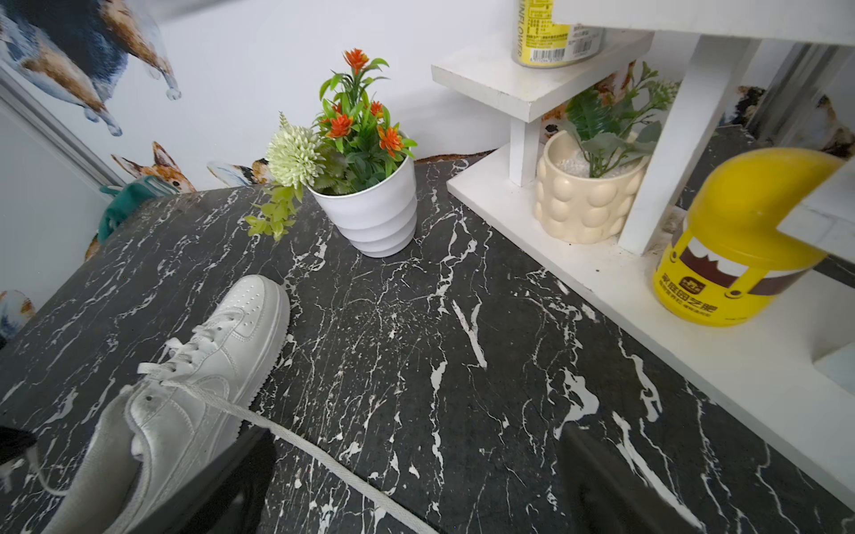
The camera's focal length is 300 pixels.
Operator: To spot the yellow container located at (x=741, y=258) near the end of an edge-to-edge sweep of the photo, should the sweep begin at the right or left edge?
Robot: left
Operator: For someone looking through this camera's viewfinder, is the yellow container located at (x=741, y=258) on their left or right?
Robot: right
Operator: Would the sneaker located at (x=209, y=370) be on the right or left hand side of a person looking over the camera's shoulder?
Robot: left
